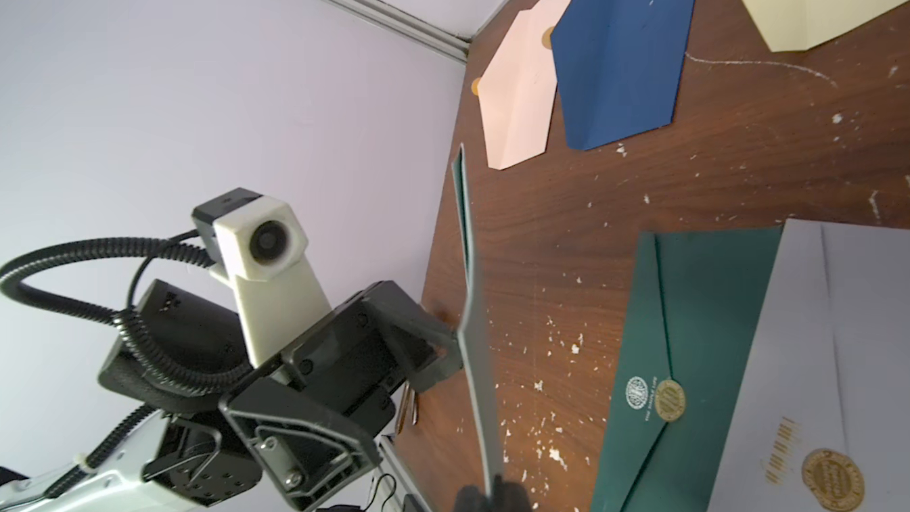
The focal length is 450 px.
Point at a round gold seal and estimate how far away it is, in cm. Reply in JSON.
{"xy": [830, 475], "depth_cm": 21.9}
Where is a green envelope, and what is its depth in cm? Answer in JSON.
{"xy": [699, 272], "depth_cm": 32.3}
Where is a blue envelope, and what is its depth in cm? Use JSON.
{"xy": [623, 27], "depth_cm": 46.0}
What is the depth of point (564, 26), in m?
0.502
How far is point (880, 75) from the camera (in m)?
0.246
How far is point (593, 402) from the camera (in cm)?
38.7
